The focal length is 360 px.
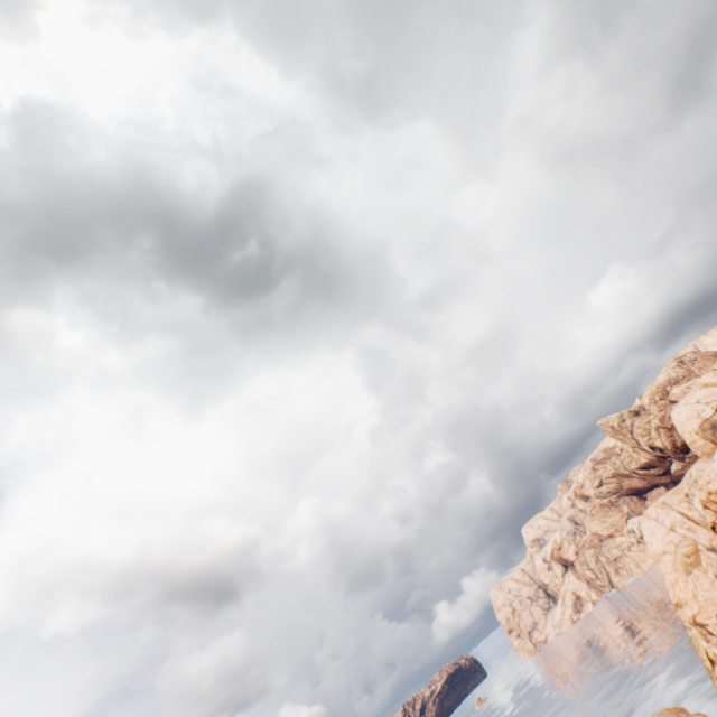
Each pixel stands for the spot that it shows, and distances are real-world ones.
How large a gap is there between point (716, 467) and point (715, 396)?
26060 millimetres

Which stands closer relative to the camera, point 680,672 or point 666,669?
point 680,672

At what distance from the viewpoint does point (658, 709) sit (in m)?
56.8

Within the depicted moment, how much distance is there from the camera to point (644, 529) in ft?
214

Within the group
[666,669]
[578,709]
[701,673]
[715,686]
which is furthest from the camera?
[578,709]

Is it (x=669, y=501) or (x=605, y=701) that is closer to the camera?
(x=669, y=501)

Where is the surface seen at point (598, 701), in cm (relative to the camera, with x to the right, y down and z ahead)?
(4944, 7064, 7375)

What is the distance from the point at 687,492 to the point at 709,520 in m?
10.6

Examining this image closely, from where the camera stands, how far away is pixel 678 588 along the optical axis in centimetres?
5850

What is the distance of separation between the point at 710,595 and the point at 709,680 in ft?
39.9

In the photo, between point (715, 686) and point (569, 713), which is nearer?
point (715, 686)

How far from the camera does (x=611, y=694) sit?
239 feet

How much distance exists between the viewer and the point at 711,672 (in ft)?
164

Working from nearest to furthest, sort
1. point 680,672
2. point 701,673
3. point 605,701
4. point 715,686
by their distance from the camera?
point 715,686 < point 701,673 < point 680,672 < point 605,701

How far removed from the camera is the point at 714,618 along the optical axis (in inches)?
2126

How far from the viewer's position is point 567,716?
78750 millimetres

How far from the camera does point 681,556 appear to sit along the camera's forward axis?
189 ft

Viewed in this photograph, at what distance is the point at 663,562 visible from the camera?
61.2m

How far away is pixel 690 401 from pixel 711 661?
39168 mm

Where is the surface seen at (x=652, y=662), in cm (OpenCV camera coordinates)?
(5834, 6035, 7112)

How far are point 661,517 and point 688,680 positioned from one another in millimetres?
24553

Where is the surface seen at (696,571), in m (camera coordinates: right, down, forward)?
(53.35, 33.71, 56.62)

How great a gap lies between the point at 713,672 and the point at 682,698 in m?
9.58
